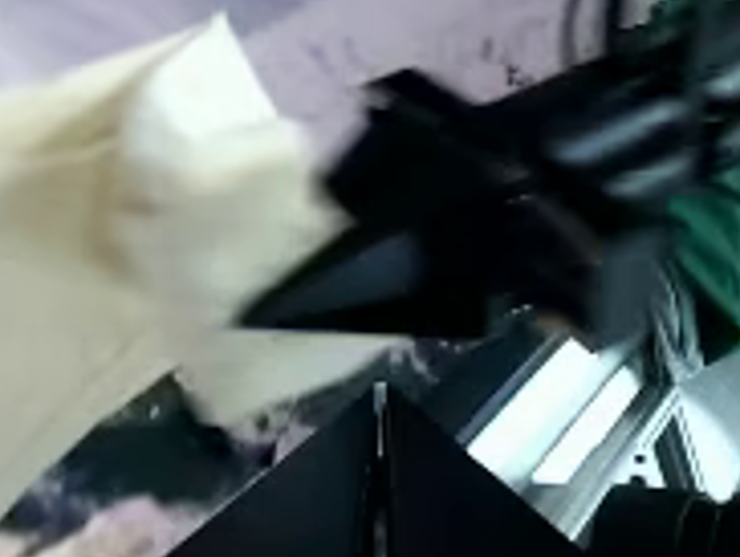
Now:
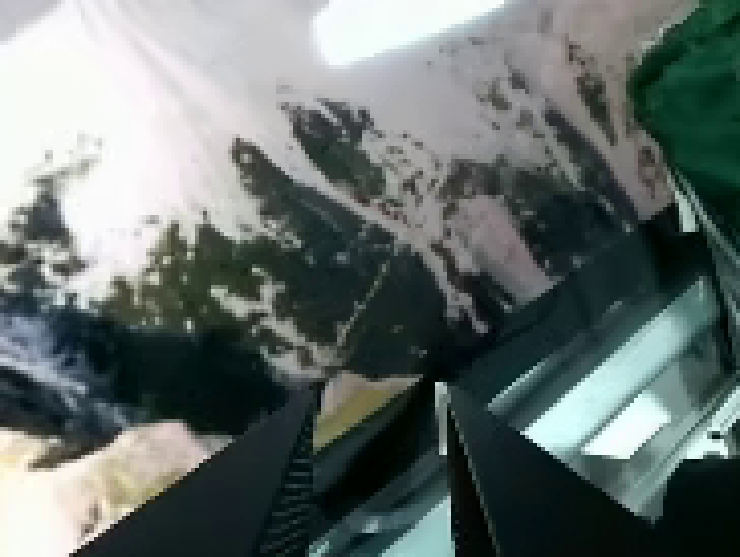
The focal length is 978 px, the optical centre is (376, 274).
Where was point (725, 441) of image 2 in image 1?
[649, 462]
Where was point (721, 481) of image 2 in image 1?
[648, 515]
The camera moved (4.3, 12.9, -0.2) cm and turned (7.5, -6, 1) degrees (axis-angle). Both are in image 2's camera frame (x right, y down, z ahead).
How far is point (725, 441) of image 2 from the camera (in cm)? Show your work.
In image 1: (649, 462)
Lens distortion: small
Corrected for the turn = (649, 462) rotated by (-7.5, 6, -1) degrees = (780, 603)
Parallax in y = 603 - 441 = 162 px
Pixels from centre = 603 - 274 = 329 px
Depth = (focal length * move down - pixels from centre * move ahead) / parallax = (978 * 12.9 - 329 * (-0.2)) / 162 = (12616.2 - (-65.8)) / 162 = 12682 / 162 = 78.3 cm
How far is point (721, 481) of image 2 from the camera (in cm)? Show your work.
In image 1: (648, 515)
Lens distortion: small
Corrected for the turn = (648, 515) rotated by (-7.5, 6, -1) degrees = (783, 662)
Parallax in y = 662 - 481 = 181 px
Pixels from centre = 662 - 274 = 388 px
Depth = (focal length * move down - pixels from centre * move ahead) / parallax = (978 * 12.9 - 388 * (-0.2)) / 181 = (12616.2 - (-77.6)) / 181 = 12693.8 / 181 = 70.1 cm
